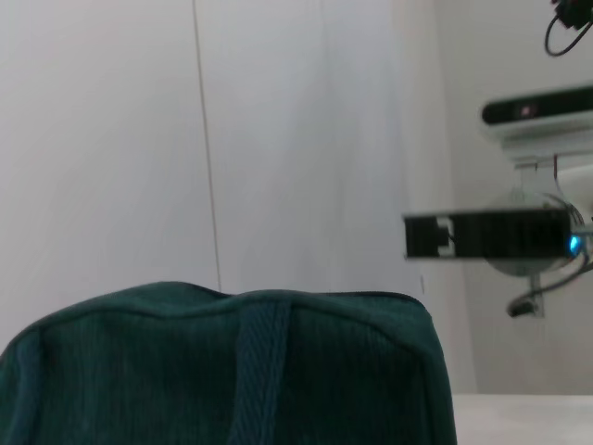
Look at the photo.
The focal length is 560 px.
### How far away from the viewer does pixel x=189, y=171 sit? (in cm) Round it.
Approximately 68 cm.

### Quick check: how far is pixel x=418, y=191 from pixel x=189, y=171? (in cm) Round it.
Close to 81 cm.

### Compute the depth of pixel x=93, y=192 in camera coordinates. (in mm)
The depth is 554 mm.

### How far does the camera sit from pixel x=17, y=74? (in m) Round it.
Roughly 0.50 m.

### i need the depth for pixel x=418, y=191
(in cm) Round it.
The depth is 136 cm.

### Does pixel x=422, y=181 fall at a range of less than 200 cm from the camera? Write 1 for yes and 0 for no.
1

